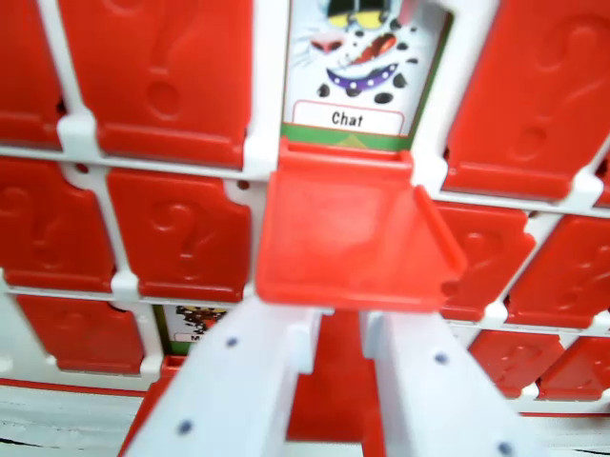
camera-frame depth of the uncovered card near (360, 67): 57 millimetres
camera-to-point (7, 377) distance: 109 millimetres
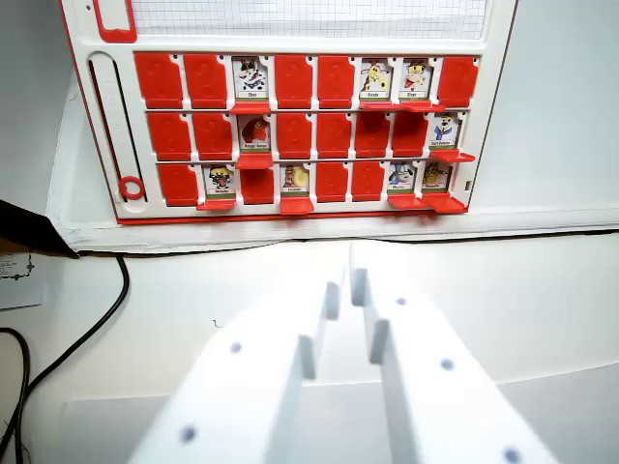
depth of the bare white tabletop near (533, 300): 304 millimetres
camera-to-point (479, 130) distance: 281 millimetres
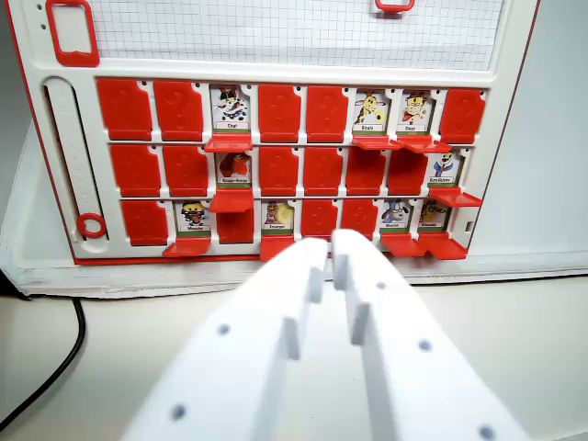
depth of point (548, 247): 299 millimetres
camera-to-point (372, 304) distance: 71 millimetres
